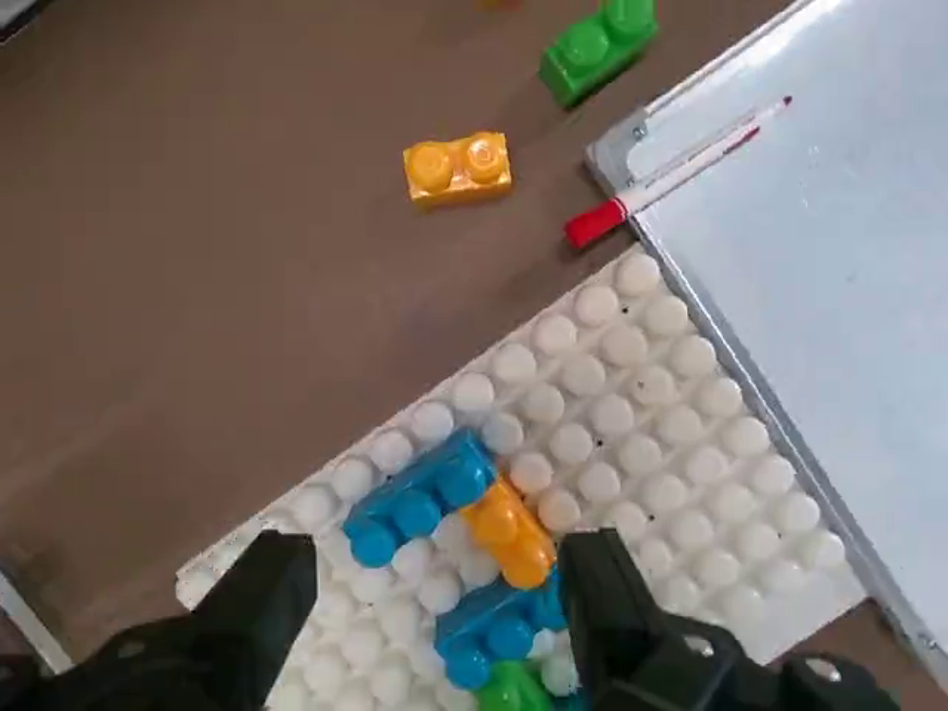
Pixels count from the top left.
> Someone wants to drag the blue block at (x=452, y=474) to the baseplate at (x=613, y=418). Do they drag it right or left in the picture?
A) right
B) left
A
> quick one: does the orange-yellow block at (x=465, y=169) move right or left to get to the baseplate at (x=613, y=418)?
A) left
B) right
B
> For a robot that picked up the green block at (x=603, y=43), which way would it carry it to reach the blue block at (x=452, y=474), left or right in the frame?
A) left
B) right
A
